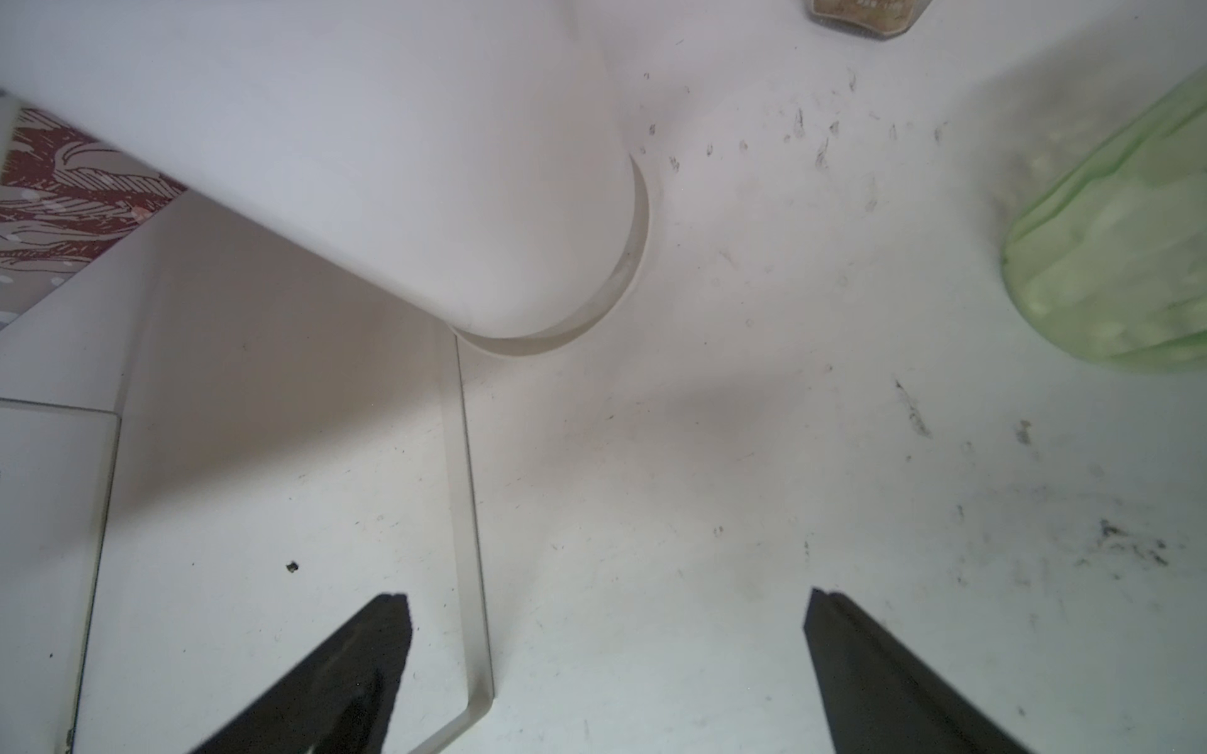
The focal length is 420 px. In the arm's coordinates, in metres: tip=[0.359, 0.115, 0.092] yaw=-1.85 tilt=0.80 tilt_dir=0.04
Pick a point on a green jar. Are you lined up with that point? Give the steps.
Green jar: at (1104, 255)
Going straight down, the gripper lands at: (670, 566)
Error right in the picture ≈ 0.137 m
Error up in the picture ≈ 0.089 m
Picture right, in the arm's axes = (cos(yaw), sin(yaw)) = (cos(-1.85), sin(-1.85)) = (-0.276, -0.961)
Picture up, in the arm's axes = (-sin(yaw), cos(yaw)) = (0.961, -0.276)
Move = error right × picture right + error up × picture up = 0.137 × (-0.276, -0.961) + 0.089 × (0.961, -0.276) = (0.048, -0.156) m
Target = tip + move = (0.359, 0.115) + (0.048, -0.156) = (0.407, -0.041) m
Distance to move = √(0.048² + (-0.156)²) = 0.163 m
Lined up (within 0.02 m)? 0.163 ≥ 0.02, so no
